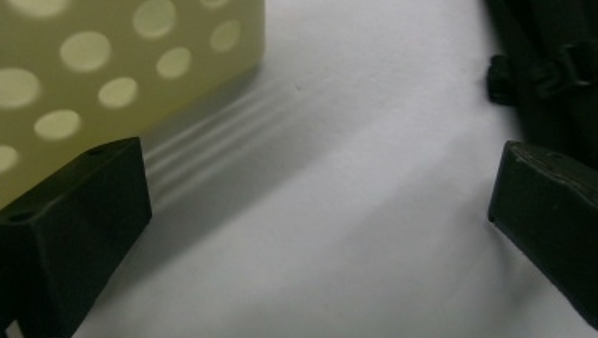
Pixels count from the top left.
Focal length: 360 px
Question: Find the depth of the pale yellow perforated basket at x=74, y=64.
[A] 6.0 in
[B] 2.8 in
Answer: B

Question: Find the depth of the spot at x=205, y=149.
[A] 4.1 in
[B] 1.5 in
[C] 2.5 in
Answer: A

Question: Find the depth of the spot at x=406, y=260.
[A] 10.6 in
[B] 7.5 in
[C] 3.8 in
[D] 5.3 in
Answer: C

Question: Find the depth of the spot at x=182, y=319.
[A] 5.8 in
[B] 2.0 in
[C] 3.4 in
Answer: C

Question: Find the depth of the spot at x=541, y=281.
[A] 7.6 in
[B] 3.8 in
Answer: B

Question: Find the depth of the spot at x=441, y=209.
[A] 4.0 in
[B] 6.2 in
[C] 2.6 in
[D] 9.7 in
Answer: A

